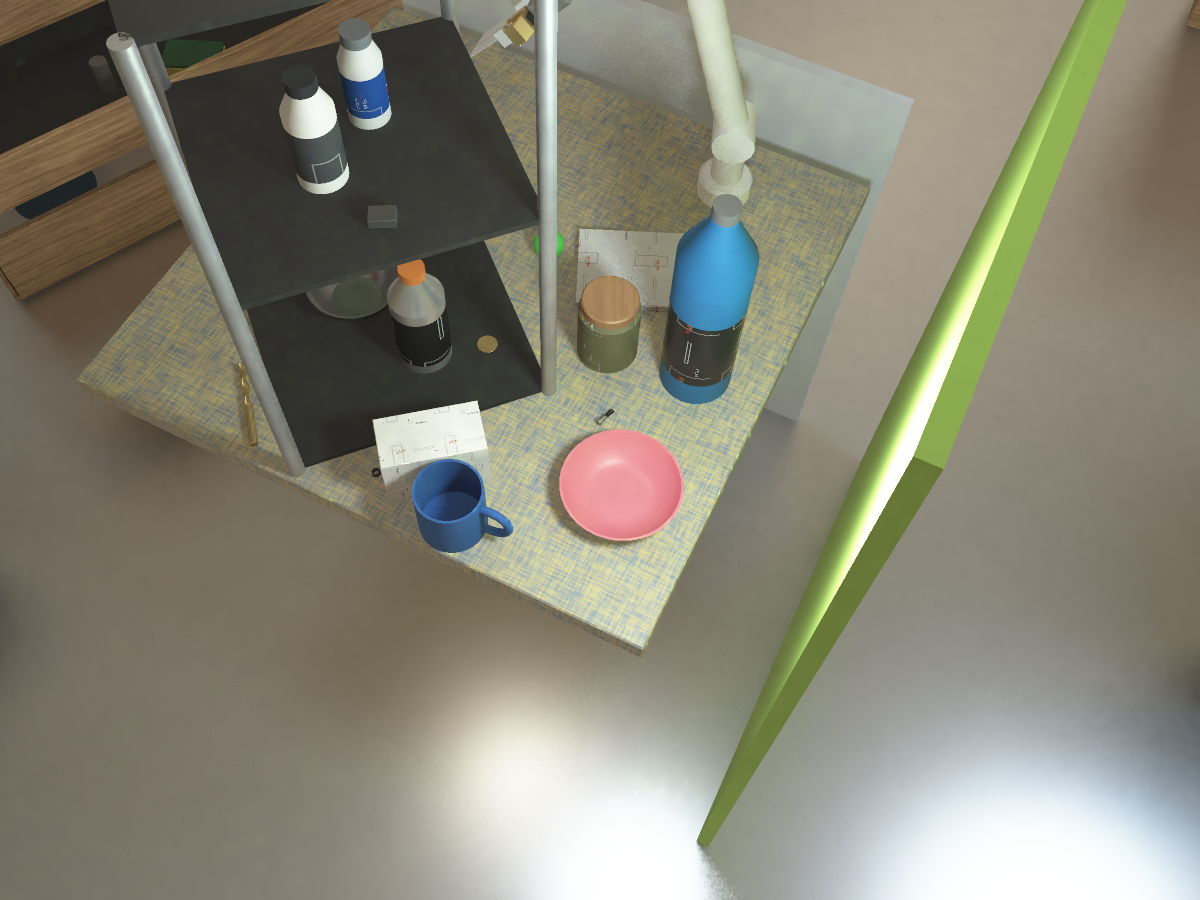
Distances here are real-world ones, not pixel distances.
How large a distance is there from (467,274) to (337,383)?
222 mm

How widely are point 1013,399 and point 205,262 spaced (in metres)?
1.69

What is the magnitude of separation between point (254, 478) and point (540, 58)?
1.35m

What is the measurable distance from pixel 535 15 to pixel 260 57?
1.18 metres

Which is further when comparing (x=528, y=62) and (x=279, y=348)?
(x=528, y=62)

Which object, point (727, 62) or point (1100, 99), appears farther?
point (1100, 99)

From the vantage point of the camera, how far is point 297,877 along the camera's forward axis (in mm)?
1789

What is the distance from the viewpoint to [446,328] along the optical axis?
1372 millimetres

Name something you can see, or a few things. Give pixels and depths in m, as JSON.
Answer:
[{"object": "box", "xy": [429, 443], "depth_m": 1.289}, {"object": "bottle", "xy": [312, 132], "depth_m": 1.071}]

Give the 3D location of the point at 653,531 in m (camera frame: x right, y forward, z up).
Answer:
(0.059, 1.295, -0.090)

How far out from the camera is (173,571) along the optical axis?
2.02 m

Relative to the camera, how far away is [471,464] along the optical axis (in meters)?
1.31

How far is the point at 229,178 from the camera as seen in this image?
45.24 inches

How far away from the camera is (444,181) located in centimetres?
115.7

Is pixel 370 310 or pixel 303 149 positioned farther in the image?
pixel 370 310

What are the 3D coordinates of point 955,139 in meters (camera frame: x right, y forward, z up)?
(0.783, 2.573, 0.684)

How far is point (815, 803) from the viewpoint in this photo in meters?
1.87

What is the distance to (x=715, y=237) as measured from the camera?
118.3 centimetres
